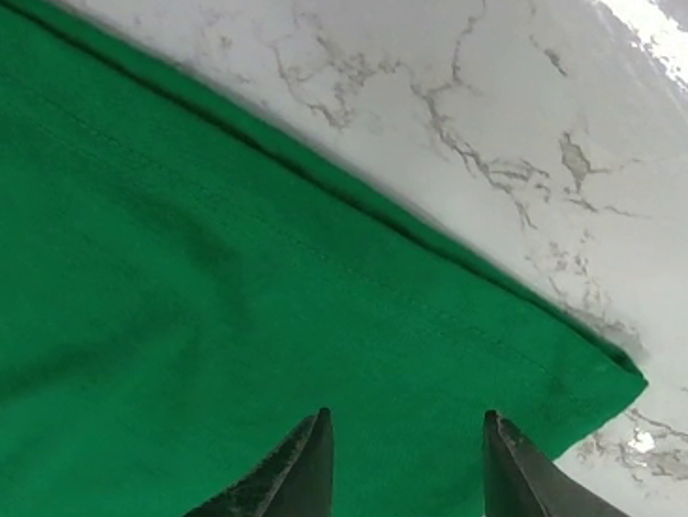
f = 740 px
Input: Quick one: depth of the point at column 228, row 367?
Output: 19.6 centimetres
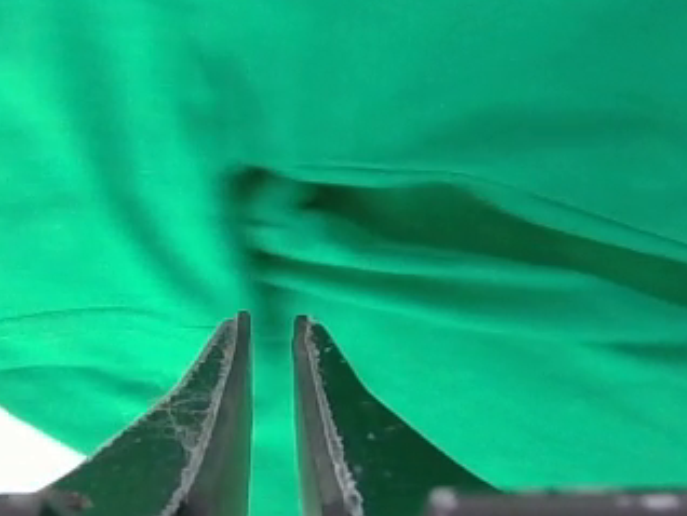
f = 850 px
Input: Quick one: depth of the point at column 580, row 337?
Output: 17.8 centimetres
